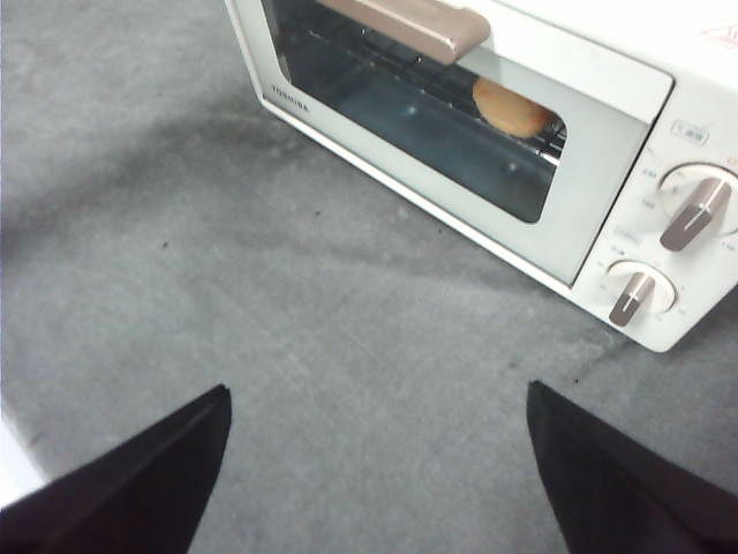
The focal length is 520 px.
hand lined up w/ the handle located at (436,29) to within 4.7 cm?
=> no
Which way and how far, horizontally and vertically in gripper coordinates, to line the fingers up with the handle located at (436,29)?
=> right 2.5 cm / up 9.0 cm
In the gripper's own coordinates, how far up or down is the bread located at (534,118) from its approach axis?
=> up 4.9 cm
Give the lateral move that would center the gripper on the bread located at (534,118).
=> right 8.6 cm
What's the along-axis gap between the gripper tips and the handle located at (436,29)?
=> 14.5 cm
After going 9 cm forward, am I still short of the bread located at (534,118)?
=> yes
